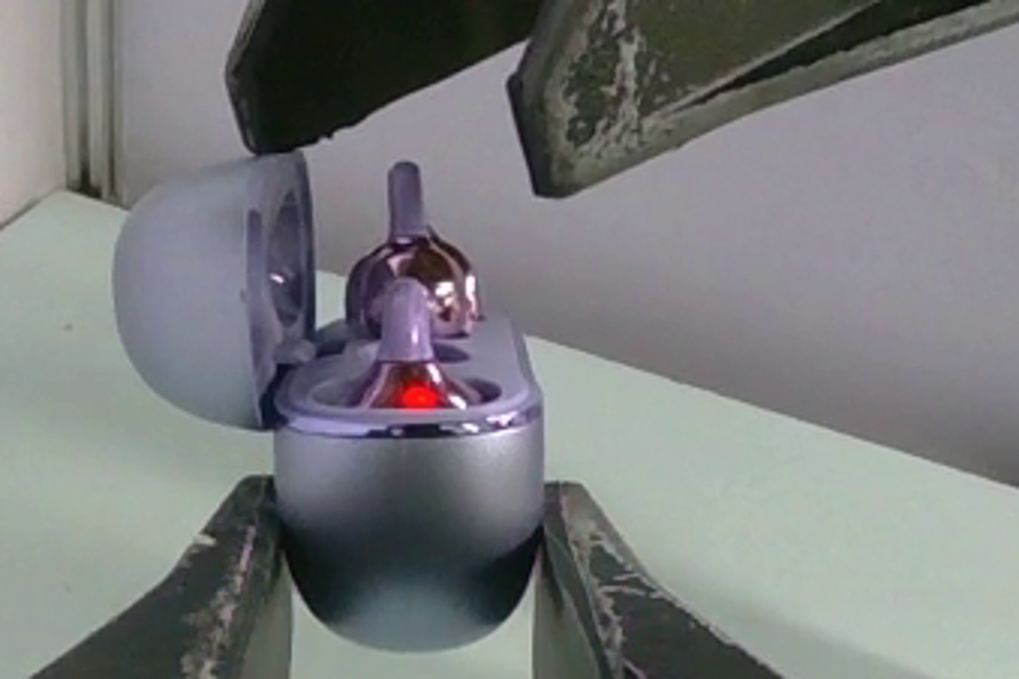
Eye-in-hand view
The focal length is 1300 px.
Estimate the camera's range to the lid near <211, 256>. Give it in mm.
122 mm
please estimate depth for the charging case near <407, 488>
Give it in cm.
12.0 cm
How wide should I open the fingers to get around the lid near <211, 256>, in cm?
1.9 cm
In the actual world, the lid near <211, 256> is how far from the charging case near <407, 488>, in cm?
2.8 cm
